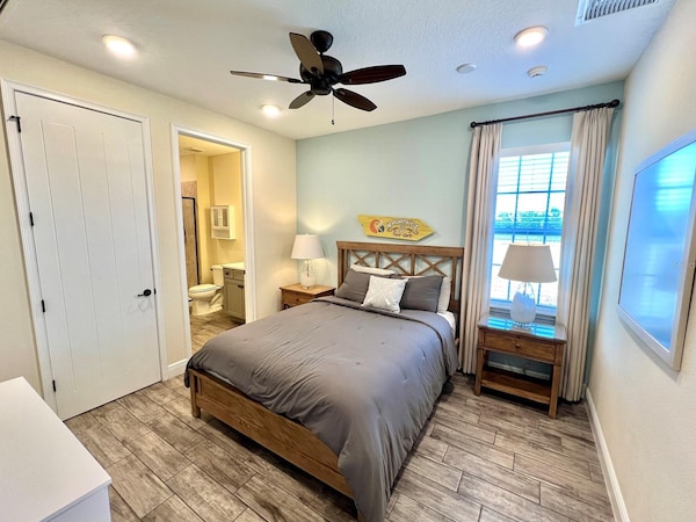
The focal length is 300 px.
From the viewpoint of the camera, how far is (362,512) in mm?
1482

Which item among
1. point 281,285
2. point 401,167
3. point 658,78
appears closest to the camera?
point 658,78

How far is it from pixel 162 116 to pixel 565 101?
364 cm

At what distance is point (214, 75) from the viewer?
2.43 metres

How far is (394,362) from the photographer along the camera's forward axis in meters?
1.99

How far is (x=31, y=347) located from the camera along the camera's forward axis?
2200 millimetres

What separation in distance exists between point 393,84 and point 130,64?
204 cm

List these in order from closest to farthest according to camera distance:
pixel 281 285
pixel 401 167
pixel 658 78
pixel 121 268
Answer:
pixel 658 78 → pixel 121 268 → pixel 401 167 → pixel 281 285

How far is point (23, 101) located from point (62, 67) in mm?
381

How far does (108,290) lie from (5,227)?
0.77 m

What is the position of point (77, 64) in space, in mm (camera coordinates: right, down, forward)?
(-2051, -1486, 2266)

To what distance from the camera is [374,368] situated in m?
1.88

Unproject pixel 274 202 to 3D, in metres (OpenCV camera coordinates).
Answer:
(-1.01, -0.80, 4.08)

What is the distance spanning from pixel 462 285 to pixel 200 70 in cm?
304

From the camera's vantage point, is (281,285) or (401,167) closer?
(401,167)

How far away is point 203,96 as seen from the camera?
2841 millimetres

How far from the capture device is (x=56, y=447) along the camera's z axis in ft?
4.02

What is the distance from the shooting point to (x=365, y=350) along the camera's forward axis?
210cm

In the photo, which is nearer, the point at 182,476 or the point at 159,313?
the point at 182,476

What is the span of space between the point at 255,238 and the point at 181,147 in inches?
82.3

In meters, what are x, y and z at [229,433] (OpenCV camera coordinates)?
(-0.92, 1.34, 2.30)

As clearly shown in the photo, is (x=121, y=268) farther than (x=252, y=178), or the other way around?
(x=252, y=178)

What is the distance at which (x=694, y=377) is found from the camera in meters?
1.08
